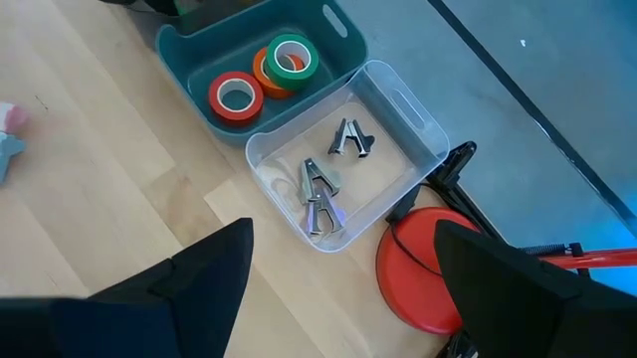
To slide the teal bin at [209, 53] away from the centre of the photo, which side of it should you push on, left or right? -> Right.
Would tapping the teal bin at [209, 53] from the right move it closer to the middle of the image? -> No.
